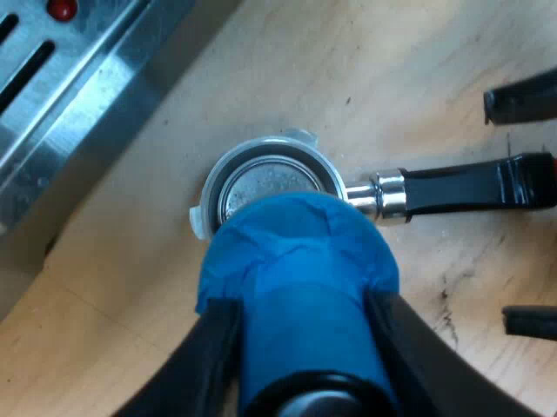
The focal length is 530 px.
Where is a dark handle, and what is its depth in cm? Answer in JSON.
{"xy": [520, 182], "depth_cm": 24.1}
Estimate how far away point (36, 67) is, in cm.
18.9
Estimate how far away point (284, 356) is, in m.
0.082
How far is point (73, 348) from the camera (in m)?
0.238
